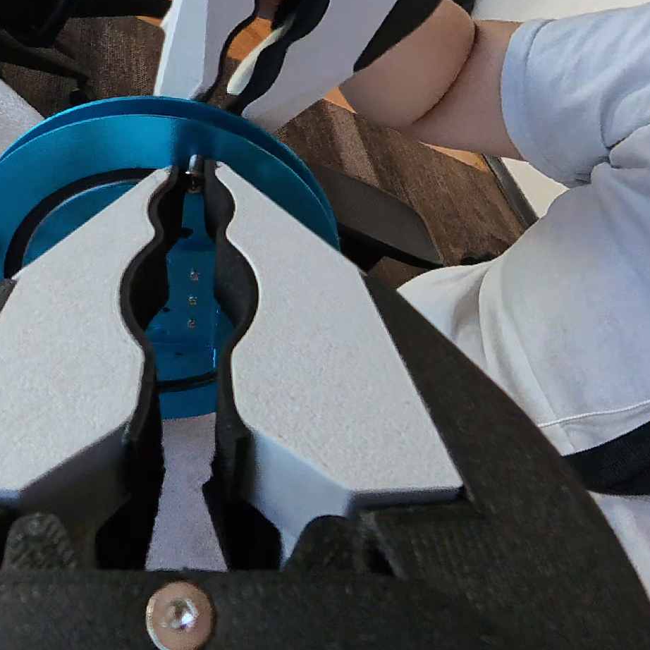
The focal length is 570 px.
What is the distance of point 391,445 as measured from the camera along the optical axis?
0.249 feet

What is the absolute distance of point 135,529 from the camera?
7.66 inches

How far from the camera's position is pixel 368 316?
93 mm

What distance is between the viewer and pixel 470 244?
2289mm

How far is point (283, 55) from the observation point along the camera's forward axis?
6.28 inches

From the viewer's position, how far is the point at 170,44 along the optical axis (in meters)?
0.146

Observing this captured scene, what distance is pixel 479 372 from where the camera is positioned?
0.087 m

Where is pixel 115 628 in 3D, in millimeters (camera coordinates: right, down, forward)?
(-19, 26, 52)

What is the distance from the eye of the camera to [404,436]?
77 millimetres

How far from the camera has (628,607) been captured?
0.068 meters
